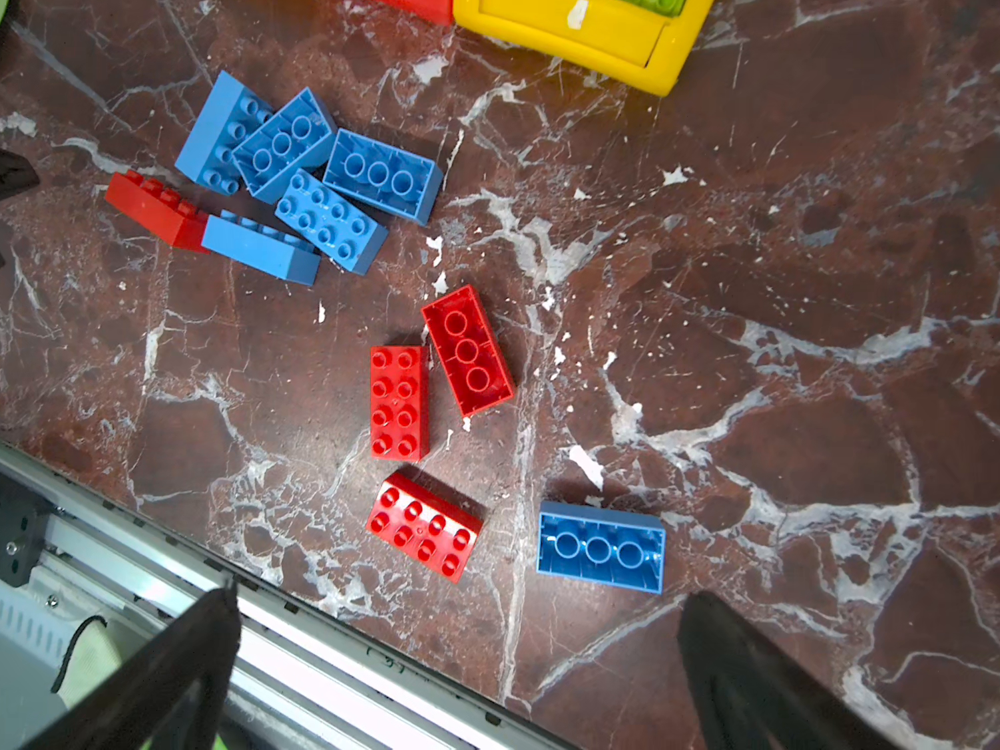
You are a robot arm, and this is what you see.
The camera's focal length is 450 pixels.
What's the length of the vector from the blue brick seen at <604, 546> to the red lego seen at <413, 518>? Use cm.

10.8 cm.

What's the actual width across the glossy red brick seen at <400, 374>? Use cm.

3.5 cm.

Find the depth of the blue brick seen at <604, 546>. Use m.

0.246 m.

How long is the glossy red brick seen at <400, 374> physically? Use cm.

6.3 cm.

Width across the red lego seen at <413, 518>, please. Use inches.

1.4 in.

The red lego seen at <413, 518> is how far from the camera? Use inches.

10.4 in.

